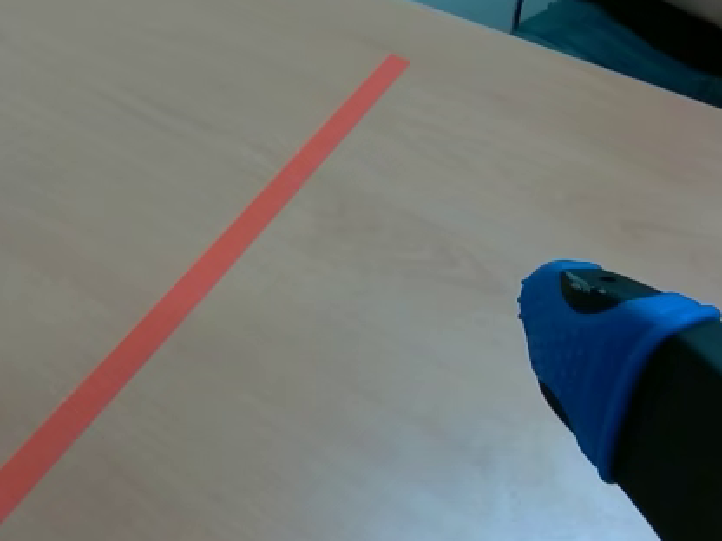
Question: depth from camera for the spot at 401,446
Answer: Around 36.0 centimeters.

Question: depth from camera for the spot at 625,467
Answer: Around 10.0 centimeters.

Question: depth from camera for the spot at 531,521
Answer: Around 34.5 centimeters.

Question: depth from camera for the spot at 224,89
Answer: Around 53.1 centimeters.

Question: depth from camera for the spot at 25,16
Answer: Around 56.4 centimeters.

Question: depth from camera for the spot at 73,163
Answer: Around 46.0 centimeters.

